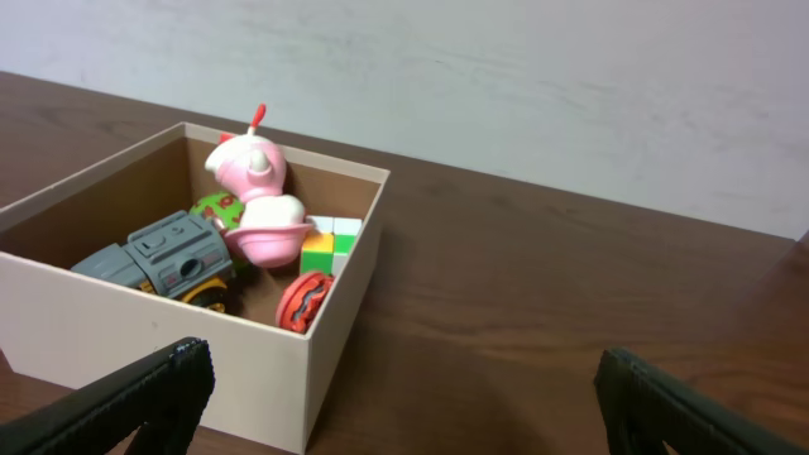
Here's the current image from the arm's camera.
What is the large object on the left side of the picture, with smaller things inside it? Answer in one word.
Box
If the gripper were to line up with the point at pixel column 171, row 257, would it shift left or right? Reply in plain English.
The point at pixel column 171, row 257 lies to the gripper's left.
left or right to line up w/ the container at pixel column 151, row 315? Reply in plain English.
With respect to the fingers, the container at pixel column 151, row 315 is located on the left.
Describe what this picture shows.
An open, light-coloured box holding a pink and white figure, a grey object and other colourful items sits on a dark brown wooden surface, with two dark gripper fingers at the bottom edges.
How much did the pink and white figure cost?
Can't tell from the photo.
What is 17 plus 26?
It's 43.
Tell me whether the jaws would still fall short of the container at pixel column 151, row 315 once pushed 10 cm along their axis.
Nope.
